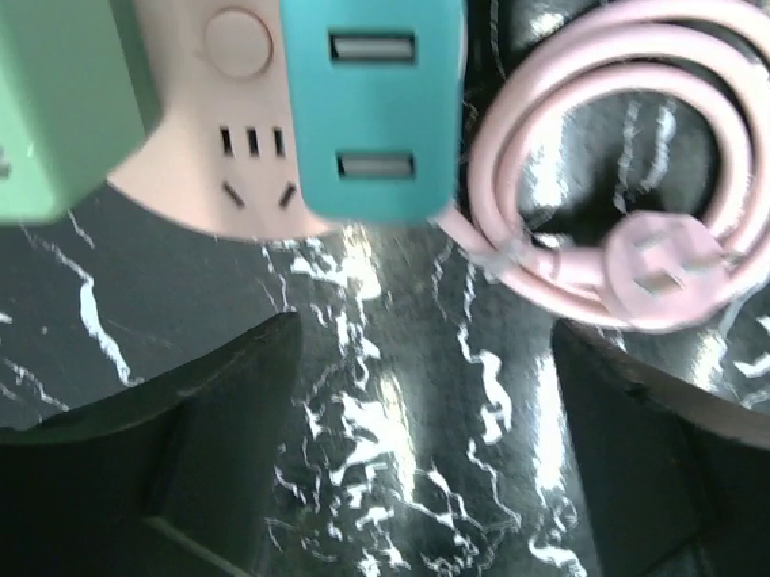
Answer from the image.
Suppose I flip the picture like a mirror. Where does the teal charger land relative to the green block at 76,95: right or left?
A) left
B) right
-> A
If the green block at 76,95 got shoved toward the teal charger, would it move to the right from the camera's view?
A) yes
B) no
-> A
